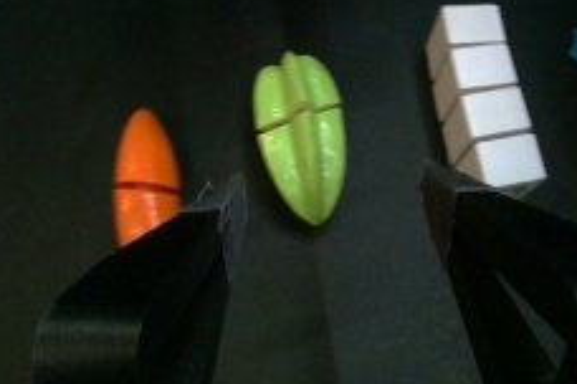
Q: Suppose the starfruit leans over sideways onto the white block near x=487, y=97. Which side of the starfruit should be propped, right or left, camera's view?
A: Right.
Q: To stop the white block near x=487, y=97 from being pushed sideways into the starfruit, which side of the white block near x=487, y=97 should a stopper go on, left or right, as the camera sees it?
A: Left.
